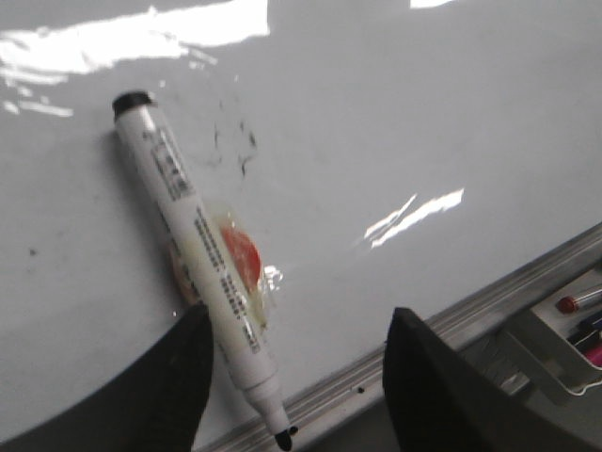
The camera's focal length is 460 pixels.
Work out how far the spot at pixel 398,68 is from the camera's viewpoint. Report lengths in cm. Leave out the unit.
22.4

Range to the spot at pixel 497,218? Report lengths in cm. Leave out the unit.
23.8

Determine the additional camera distance of the spot at pixel 462,194 over the spot at pixel 199,101. Report lengths in cm. Leave out the unit.
5.2

Which is farther out, the spot at pixel 516,167 or the spot at pixel 342,70?
spot at pixel 516,167

From the viewpoint of this shot, is the spot at pixel 416,160 under 9.2 cm away?
no

